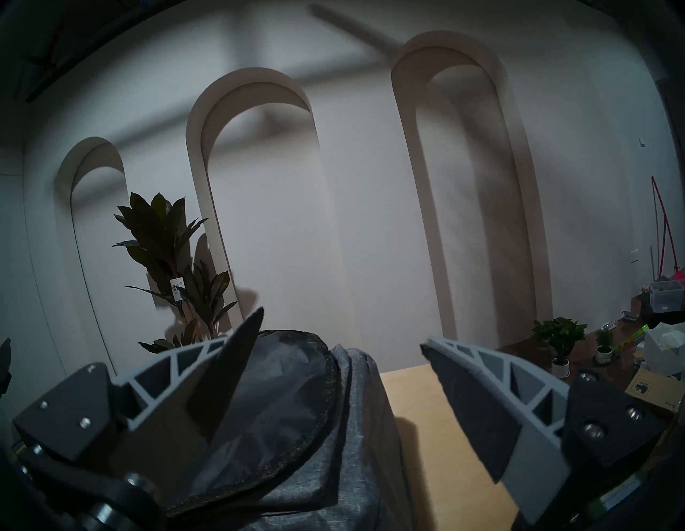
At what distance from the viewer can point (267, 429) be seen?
0.621 feet

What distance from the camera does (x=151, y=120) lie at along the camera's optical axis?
145.8cm

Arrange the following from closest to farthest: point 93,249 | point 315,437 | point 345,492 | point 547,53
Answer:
point 345,492 < point 315,437 < point 547,53 < point 93,249

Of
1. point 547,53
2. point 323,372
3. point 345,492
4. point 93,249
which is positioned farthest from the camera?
point 93,249

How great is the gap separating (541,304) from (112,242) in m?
3.15

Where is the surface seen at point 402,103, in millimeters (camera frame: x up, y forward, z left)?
(1066, 1618, -417)

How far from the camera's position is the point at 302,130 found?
5.394ft

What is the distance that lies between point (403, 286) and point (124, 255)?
78.39 inches

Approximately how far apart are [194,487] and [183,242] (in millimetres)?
1485

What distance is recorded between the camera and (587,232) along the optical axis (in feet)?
4.86

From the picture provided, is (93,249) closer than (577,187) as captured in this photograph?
No

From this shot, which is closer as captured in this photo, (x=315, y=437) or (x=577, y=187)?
(x=315, y=437)

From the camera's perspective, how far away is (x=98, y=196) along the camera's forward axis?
5.542 ft

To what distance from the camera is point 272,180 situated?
1686 millimetres

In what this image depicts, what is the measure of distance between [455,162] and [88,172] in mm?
2739

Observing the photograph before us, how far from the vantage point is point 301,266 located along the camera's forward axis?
1751mm

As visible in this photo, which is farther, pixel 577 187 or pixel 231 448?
pixel 577 187

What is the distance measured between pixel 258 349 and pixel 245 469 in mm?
204

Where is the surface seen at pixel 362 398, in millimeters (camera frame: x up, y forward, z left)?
(-130, 249, -24)

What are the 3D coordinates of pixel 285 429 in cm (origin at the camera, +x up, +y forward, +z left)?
(-12.3, 18.5, 4.0)

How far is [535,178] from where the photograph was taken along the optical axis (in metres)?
1.46

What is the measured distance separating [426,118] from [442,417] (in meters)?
1.78

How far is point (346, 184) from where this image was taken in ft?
4.92
